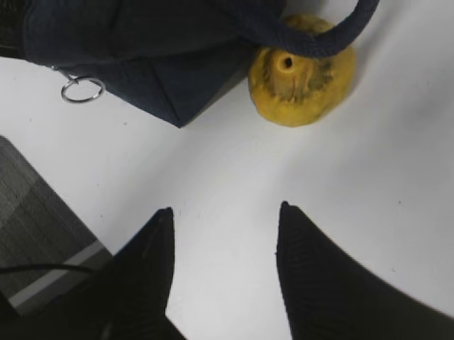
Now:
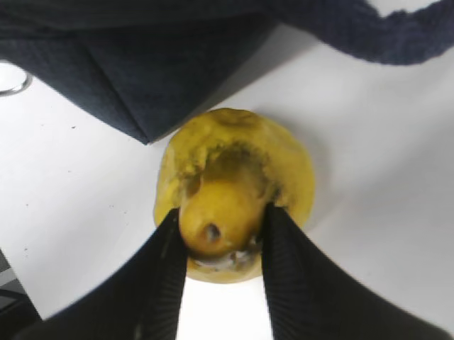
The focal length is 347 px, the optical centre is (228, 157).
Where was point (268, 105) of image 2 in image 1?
hidden
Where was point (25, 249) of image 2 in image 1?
[99, 217]
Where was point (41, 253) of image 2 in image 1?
[112, 217]
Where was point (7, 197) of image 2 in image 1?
[78, 183]
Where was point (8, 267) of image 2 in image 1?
[88, 231]
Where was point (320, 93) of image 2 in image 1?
hidden
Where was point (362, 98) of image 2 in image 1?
hidden
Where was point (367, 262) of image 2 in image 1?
[341, 180]
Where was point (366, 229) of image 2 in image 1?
[337, 159]
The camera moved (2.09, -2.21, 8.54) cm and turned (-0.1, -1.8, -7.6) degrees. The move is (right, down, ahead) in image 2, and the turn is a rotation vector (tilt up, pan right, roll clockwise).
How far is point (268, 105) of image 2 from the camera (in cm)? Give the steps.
Same point in image 1: hidden, so can't triangulate
Depth: about 19.3 cm
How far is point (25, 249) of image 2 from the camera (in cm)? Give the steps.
Same point in image 1: (99, 217)
Lens distortion: small
With the camera's turn undone = (99, 217) rotated by (0.1, 1.8, 7.6) degrees = (105, 199)
Parallax in x = 105 - 25 = 80 px
Pixels from centre = 105 - 228 = -123 px
Depth = (focal length * move right - pixels from centre * move ahead) / parallax = (347 * 2.09 - (-123) * 8.54) / 80 = (725.23 - (-1050.42)) / 80 = 1775.65 / 80 = 22.2 cm
